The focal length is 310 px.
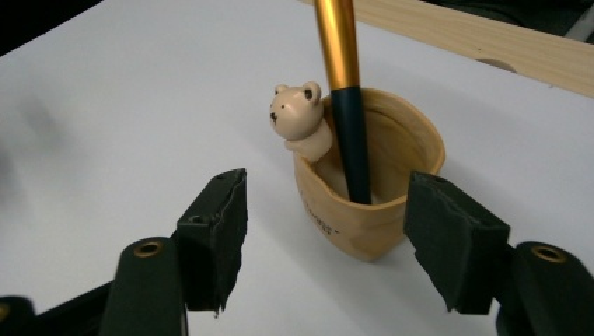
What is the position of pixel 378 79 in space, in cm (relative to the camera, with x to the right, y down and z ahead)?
(7.6, -8.2, 28.2)

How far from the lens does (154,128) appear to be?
30.5 centimetres

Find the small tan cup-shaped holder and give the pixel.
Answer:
[371, 203]

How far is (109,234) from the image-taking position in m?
0.246

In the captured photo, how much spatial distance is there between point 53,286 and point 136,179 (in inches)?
3.90

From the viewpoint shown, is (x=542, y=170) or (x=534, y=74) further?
(x=534, y=74)

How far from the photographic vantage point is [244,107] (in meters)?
0.295

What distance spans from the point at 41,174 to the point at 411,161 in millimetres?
348

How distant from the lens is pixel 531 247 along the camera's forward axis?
0.216ft

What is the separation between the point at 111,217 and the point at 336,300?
0.647ft

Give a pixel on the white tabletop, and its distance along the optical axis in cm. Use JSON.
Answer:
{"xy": [140, 90], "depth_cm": 34.5}

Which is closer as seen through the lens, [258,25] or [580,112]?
[580,112]

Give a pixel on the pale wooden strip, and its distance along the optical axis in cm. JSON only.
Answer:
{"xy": [491, 48], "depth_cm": 31.0}

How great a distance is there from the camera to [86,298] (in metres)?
0.062

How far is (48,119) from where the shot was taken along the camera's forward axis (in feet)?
1.157

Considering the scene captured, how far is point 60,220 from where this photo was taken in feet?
0.872

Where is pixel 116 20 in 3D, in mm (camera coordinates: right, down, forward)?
(-267, -220, 450)

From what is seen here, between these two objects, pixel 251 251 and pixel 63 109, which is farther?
pixel 63 109

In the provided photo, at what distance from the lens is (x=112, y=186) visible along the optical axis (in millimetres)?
274

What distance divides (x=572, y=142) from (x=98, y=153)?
1.322 ft
